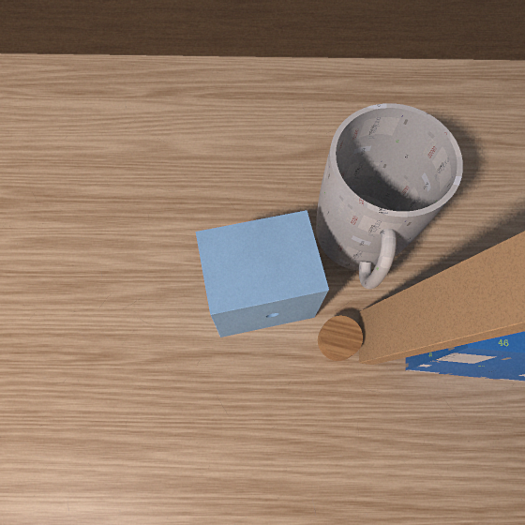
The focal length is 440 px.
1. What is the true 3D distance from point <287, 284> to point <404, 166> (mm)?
151 millimeters
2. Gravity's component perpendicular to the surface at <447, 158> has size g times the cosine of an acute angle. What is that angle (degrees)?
90 deg
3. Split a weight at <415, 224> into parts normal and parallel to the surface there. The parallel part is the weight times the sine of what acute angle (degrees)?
89 deg
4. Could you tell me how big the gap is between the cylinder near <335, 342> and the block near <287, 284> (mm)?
11 millimeters
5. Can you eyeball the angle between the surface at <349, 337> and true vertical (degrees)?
90 deg
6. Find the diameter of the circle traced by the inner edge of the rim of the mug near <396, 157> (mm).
83 millimeters
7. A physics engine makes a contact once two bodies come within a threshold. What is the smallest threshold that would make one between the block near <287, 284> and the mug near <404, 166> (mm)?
17 millimeters
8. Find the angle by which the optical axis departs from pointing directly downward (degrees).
20 deg
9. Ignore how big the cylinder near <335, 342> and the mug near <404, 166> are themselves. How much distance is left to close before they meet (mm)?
28 millimeters
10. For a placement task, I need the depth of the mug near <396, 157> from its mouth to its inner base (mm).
117 millimeters
